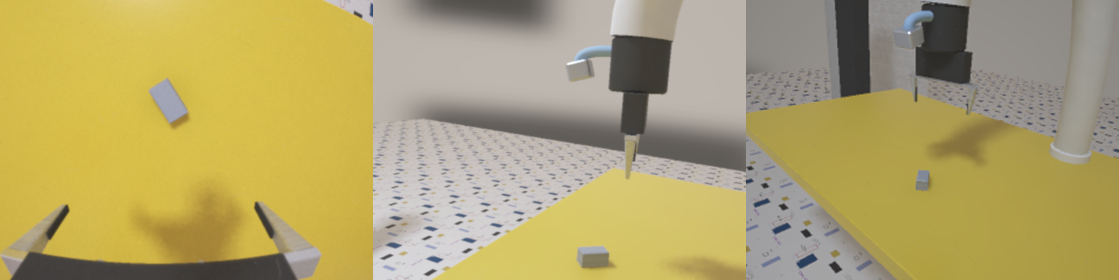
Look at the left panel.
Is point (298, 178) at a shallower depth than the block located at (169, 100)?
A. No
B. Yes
A.
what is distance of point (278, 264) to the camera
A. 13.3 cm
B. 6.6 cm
B.
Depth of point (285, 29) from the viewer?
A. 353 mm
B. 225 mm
B.
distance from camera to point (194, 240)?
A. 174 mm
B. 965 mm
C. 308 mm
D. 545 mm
C.
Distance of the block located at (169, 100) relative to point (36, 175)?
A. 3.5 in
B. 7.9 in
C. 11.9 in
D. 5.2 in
B.
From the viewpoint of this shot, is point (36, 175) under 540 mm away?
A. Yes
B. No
A.
